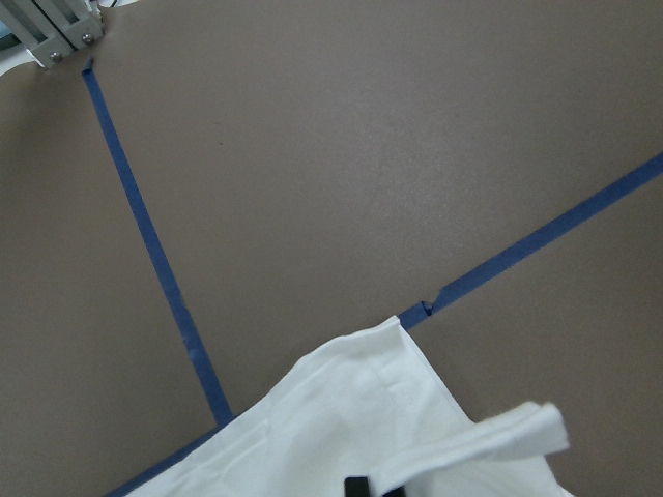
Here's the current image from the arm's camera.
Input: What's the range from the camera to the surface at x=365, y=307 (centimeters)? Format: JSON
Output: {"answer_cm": 26.8}
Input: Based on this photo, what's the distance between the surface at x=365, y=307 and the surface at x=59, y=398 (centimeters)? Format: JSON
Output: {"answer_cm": 19.3}
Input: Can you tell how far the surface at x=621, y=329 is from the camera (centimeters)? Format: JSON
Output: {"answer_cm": 23.1}
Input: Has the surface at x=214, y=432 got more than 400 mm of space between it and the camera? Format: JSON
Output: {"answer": false}
